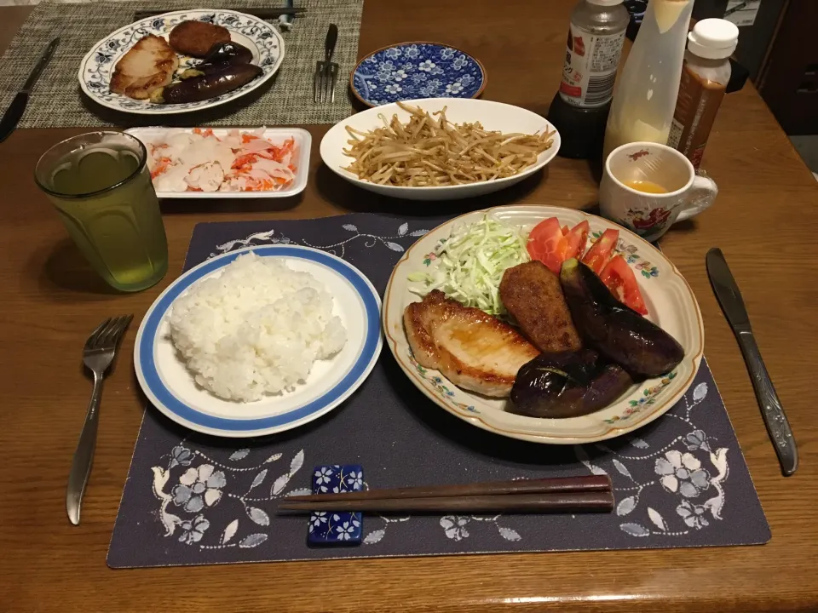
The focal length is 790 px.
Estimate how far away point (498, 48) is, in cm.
96.2
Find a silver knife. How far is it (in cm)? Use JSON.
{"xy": [753, 360], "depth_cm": 61.0}
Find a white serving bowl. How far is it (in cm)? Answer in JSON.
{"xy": [454, 115], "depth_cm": 81.9}
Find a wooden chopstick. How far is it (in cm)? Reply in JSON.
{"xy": [468, 505], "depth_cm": 52.8}
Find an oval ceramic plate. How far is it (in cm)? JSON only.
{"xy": [560, 431], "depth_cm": 54.0}
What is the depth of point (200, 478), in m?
0.556
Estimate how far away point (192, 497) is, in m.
0.546
